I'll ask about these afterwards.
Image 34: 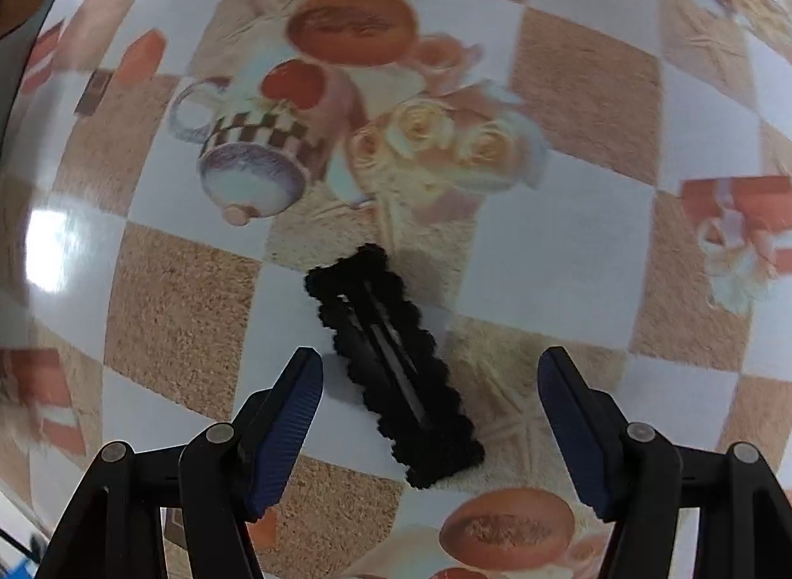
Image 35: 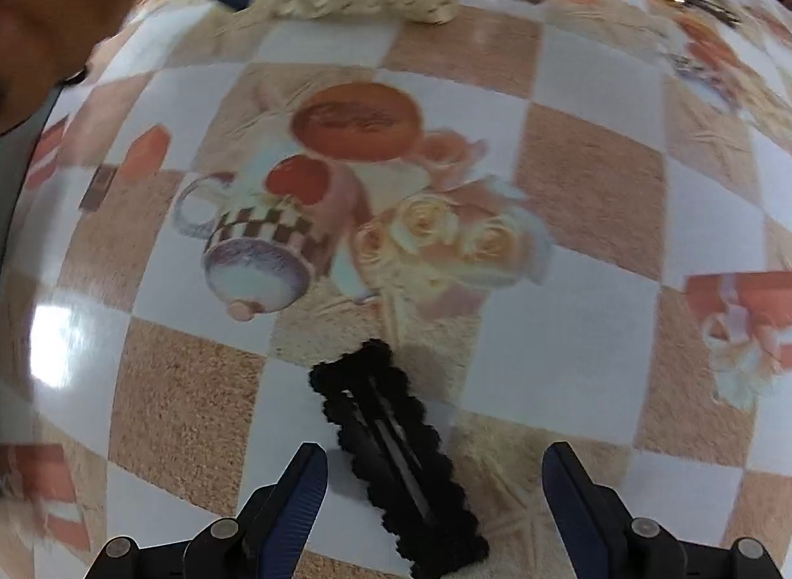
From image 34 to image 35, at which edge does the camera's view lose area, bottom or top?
Bottom
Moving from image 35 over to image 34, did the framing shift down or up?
Down
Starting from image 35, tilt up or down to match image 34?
Down
